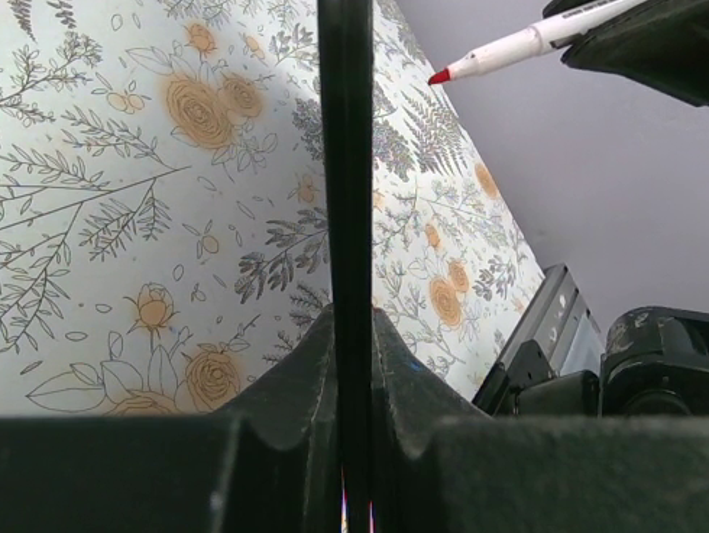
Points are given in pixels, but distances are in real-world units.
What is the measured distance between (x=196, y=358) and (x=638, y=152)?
0.529m

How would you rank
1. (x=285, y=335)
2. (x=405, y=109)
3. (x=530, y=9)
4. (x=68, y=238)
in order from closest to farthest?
(x=68, y=238) → (x=285, y=335) → (x=405, y=109) → (x=530, y=9)

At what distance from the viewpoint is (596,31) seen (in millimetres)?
166

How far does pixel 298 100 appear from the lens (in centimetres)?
37.4

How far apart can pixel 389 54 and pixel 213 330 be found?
372 mm

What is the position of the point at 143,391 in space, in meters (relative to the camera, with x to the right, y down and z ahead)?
(-0.079, 0.047, 0.214)

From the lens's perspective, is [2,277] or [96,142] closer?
[2,277]

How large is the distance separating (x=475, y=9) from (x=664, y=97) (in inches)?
8.65

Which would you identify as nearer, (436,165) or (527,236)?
(436,165)

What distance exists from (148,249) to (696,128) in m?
0.547

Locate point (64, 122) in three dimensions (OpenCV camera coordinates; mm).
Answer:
(-119, -59, 231)

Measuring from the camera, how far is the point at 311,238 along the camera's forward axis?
0.327 m

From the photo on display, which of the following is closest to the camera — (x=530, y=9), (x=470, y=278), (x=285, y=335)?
(x=285, y=335)

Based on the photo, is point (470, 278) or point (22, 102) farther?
point (470, 278)

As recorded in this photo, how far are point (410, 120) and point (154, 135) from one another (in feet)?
0.936

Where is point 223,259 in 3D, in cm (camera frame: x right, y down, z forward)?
(-6.2, -0.3, 27.0)

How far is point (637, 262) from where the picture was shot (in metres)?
0.628

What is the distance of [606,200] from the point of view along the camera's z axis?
0.618 metres

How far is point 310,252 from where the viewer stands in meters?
0.322

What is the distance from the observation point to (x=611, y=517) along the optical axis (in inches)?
1.18

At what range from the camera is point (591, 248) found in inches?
25.37

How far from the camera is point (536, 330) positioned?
0.529 meters

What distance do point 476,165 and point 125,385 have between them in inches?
17.93
